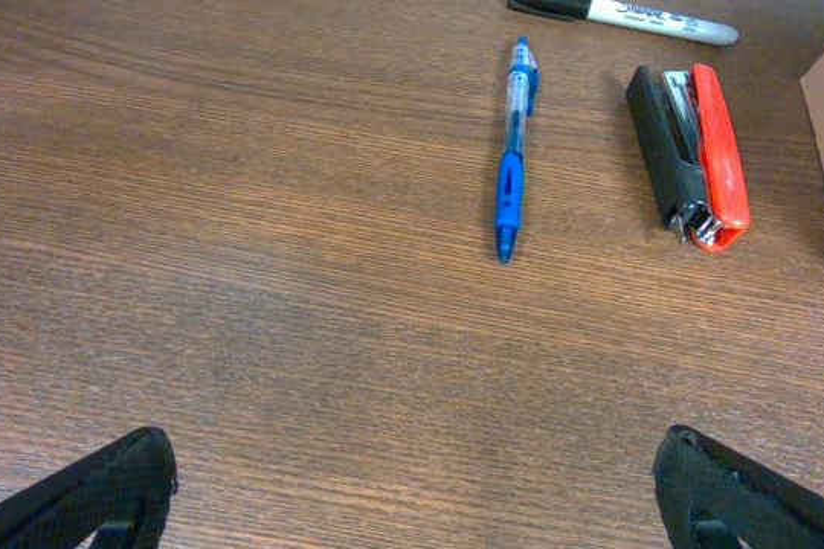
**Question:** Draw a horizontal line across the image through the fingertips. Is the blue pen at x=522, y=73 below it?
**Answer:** no

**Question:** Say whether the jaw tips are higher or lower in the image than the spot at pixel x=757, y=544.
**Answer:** higher

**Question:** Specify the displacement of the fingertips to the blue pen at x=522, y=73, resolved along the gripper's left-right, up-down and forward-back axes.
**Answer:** 5.3 cm right, 5.3 cm up, 20.7 cm forward

